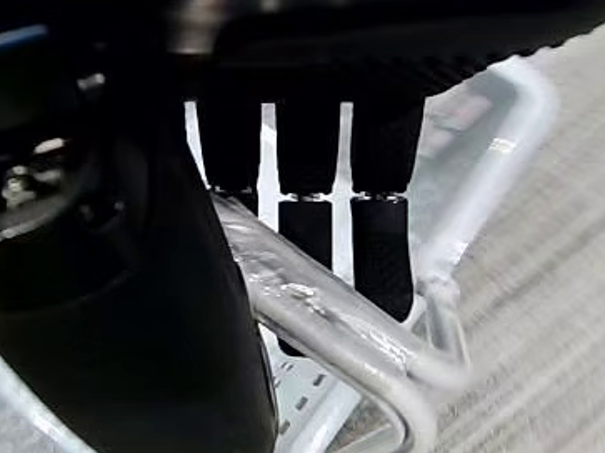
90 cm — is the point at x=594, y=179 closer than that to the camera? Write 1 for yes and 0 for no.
1
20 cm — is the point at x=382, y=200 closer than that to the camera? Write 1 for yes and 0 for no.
1
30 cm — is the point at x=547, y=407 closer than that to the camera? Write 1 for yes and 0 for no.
0
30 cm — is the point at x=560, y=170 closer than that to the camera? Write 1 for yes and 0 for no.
0
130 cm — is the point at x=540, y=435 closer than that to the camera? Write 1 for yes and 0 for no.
1
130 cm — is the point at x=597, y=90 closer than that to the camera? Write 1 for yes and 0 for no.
1
